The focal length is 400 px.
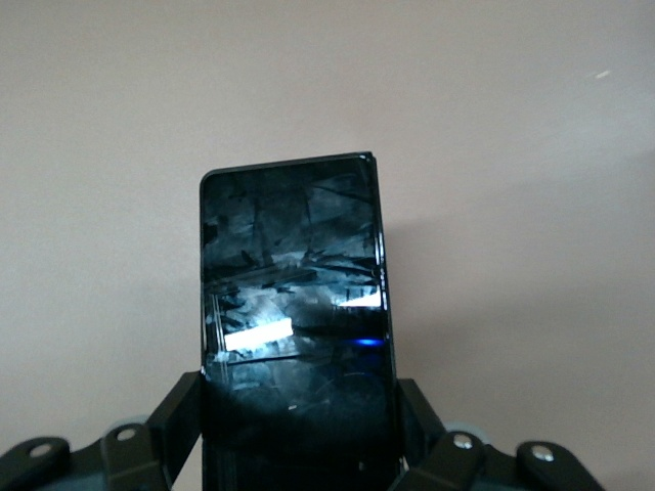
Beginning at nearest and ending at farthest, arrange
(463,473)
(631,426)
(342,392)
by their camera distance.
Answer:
(463,473)
(342,392)
(631,426)

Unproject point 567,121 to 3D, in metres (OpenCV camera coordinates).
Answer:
(0.180, -0.096, 0.298)

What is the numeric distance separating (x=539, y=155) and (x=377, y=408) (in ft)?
0.805

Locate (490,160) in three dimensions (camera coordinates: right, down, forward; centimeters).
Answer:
(12.1, -6.5, 29.6)

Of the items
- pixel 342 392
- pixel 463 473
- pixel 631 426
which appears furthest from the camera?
pixel 631 426

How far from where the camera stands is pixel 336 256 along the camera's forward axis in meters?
0.154

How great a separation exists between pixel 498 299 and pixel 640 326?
10.6cm

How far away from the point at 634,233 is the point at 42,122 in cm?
45.5

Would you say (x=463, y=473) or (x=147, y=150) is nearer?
(x=463, y=473)

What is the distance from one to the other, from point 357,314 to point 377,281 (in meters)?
0.014

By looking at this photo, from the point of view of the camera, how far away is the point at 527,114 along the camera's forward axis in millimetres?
299

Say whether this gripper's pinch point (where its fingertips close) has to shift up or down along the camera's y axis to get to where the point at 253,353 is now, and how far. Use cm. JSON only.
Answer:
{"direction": "up", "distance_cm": 2.0}

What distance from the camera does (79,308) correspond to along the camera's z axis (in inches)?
11.44

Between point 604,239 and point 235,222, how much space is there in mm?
276

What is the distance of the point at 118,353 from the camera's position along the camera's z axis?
0.946 feet

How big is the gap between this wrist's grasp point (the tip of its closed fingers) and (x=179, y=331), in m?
0.160

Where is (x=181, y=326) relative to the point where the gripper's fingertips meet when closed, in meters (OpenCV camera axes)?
(-0.098, -0.001, 0.126)

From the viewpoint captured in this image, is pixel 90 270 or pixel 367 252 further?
pixel 90 270

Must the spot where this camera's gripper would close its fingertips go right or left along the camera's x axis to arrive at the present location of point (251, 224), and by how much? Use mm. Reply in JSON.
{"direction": "left", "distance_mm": 21}

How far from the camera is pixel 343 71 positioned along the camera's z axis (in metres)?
0.302

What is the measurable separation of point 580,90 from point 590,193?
0.080m

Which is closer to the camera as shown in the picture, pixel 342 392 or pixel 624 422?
pixel 342 392

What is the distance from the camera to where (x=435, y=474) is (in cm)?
9.2

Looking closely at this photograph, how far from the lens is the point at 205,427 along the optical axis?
14.5 centimetres

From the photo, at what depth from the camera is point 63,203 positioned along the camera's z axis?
29.6cm

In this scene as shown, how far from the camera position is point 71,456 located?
0.109 metres

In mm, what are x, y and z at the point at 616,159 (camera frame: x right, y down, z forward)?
(216, -66, 296)
